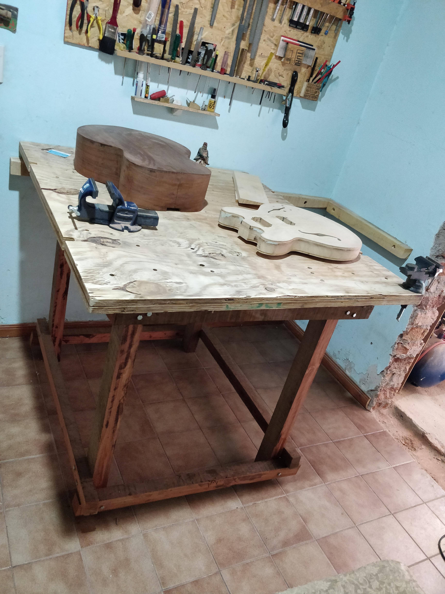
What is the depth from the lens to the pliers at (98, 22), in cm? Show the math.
Edges: (98, 6), (98, 39)
Real size across the line of sight ~ 12.3 cm
Apparent size = 39 - 6 = 33 px
Focal length ~ 410 px
Depth = focal length * real size / apparent size = 410 * 12.3 / 33 = 152.8 cm
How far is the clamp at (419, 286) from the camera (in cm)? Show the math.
Edges: (442, 267), (397, 314)
Real size across the line of sight ~ 23.8 cm
Apparent size = sqrt((442 - 397)**2 + (314 - 267)**2) = 65 px
Depth = focal length * real size / apparent size = 410 * 23.8 / 65 = 150.1 cm
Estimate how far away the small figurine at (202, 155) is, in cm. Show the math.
Edges: (204, 142), (204, 166)
Real size across the line of sight ~ 12.2 cm
Apparent size = 166 - 142 = 24 px
Depth = focal length * real size / apparent size = 410 * 12.2 / 24 = 208.4 cm
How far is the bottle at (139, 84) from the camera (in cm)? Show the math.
Edges: (141, 71), (138, 97)
Real size across the line of sight ~ 11.5 cm
Apparent size = sqrt((141 - 138)**2 + (97 - 71)**2) = 26 px
Depth = focal length * real size / apparent size = 410 * 11.5 / 26 = 181.3 cm
